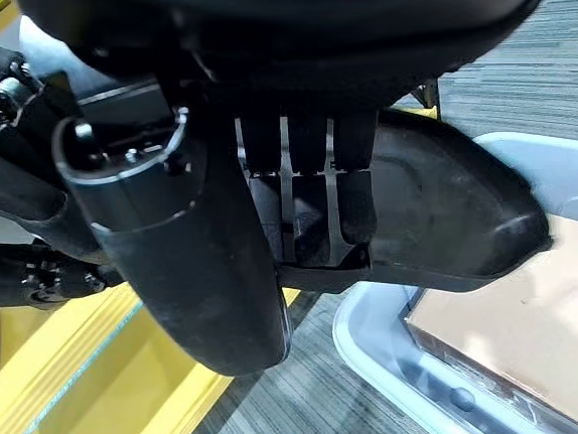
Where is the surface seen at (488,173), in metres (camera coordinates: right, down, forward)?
(0.111, -0.024, 0.176)

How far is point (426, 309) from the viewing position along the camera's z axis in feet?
1.53

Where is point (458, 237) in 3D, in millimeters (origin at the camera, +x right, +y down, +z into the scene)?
(92, 11, 170)

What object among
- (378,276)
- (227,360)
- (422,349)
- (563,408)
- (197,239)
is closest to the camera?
(197,239)

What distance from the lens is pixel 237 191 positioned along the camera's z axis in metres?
0.07

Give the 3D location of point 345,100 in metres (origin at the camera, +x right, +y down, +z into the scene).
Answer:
(0.013, -0.026, 0.069)

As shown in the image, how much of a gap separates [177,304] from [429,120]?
0.15 metres

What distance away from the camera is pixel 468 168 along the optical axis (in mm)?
167

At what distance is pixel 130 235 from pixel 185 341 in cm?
3.9

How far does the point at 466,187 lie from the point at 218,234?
0.496 ft

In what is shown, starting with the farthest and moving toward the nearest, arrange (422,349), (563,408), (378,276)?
(422,349)
(563,408)
(378,276)

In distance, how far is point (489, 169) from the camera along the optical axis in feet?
0.58

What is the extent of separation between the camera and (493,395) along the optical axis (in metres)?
0.41

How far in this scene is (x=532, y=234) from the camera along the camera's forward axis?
176mm

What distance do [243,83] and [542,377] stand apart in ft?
1.60

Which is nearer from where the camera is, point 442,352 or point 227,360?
point 227,360

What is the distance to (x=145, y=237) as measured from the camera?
6.1 cm

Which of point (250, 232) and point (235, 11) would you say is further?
point (250, 232)

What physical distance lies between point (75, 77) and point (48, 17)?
1.1 cm

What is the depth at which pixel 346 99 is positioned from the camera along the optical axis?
0.07 metres

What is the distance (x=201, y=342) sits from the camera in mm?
83

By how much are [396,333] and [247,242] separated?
460 mm

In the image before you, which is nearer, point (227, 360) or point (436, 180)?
point (227, 360)
